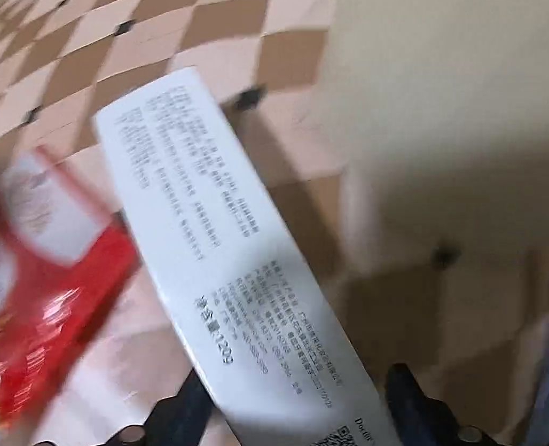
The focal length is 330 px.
* **sensor-to-point at x=51, y=370 distance:** 13 cm
* **the point at x=435, y=427 camera range:** 7 cm
* **foreground pick, the point at x=377, y=143 vs the point at x=176, y=411:** The point at x=176, y=411
* **the point at x=332, y=108 camera distance:** 14 cm
